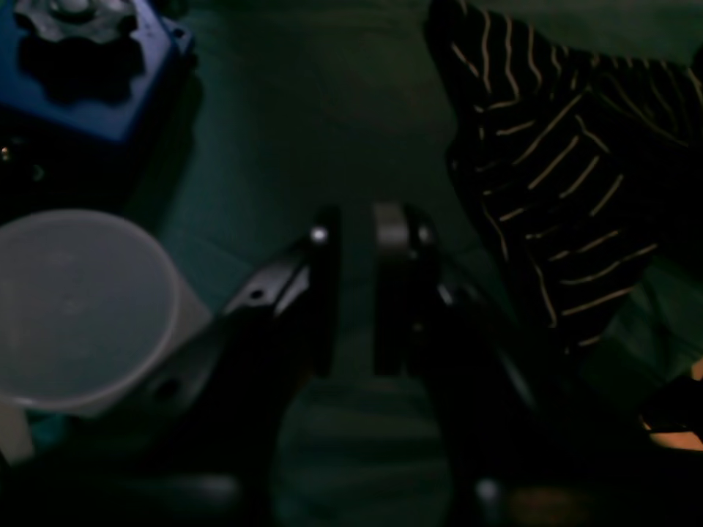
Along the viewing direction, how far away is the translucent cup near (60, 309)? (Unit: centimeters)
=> approx. 11.6 centimeters
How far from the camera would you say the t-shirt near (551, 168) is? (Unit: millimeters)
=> approx. 364 millimeters
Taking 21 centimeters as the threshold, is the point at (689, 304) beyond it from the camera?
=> yes
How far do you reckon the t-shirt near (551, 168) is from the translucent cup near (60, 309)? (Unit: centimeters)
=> approx. 38.1 centimeters
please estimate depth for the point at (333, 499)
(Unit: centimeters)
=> approx. 24.8 centimeters
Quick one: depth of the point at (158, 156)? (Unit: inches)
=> approx. 11.0 inches
